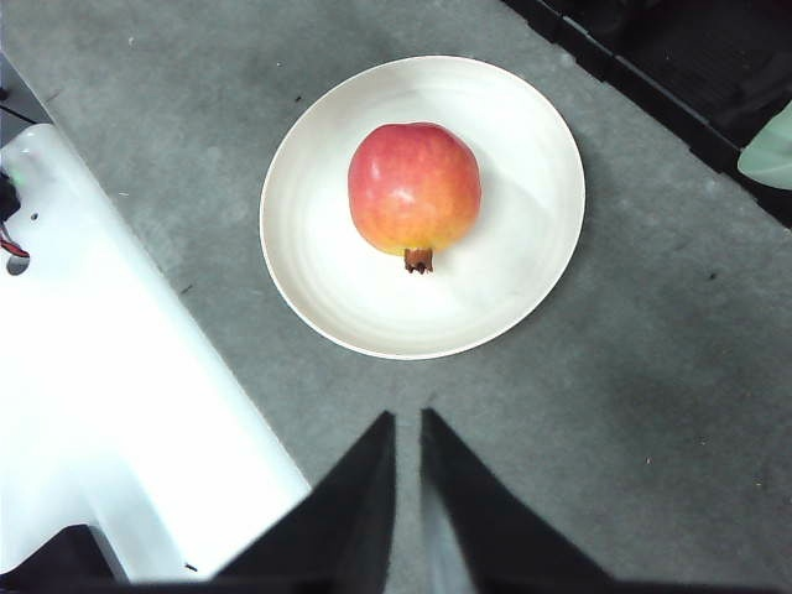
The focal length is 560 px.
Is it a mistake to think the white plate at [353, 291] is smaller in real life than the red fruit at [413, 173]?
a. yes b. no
a.
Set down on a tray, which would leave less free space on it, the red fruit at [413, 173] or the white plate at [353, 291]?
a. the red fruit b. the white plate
b.
